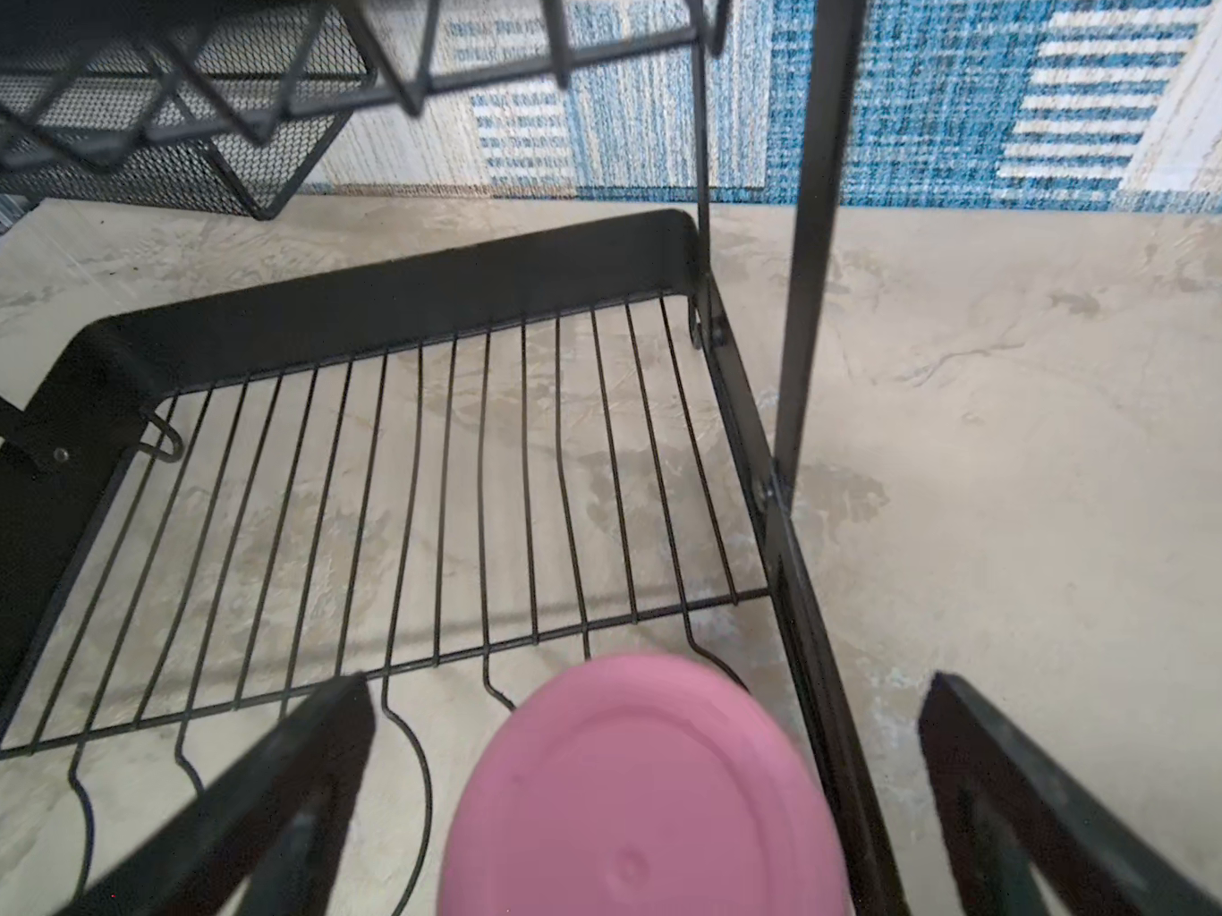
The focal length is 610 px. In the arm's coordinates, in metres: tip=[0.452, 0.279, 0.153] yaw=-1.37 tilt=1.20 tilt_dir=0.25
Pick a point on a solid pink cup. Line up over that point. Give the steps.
Solid pink cup: pixel (640, 794)
Going straight down, the gripper lands at: (640, 726)
Gap right in the picture ~ 0.000 m
Gap up in the picture ~ -0.008 m
Picture right, in the arm's axes = (cos(yaw), sin(yaw)) = (cos(-1.37), sin(-1.37)) = (0.199, -0.980)
Picture up, in the arm's axes = (-sin(yaw), cos(yaw)) = (0.980, 0.199)
Move = gap right * picture right + gap up * picture up = 0.000 * (0.199, -0.980) + (-0.008) * (0.980, 0.199) = (-0.008, -0.002) m
Goal = tip + move = (0.452, 0.279) + (-0.008, -0.002) = (0.444, 0.277) m
Length of the move = sqrt((-0.008)**2 + (-0.002)**2) = 0.008 m
Lined up before moving (within 0.02 m)? 0.008 < 0.02, so yes
